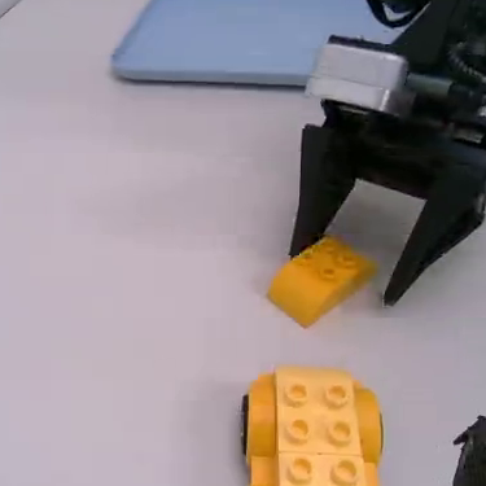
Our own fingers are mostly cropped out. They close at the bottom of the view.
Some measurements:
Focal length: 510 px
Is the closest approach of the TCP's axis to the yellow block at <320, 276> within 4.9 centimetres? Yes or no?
no
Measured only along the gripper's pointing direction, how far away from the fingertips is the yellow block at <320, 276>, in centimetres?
18.3 centimetres
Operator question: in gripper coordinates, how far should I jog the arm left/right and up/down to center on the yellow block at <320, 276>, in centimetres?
right: 6.2 centimetres; down: 4.9 centimetres
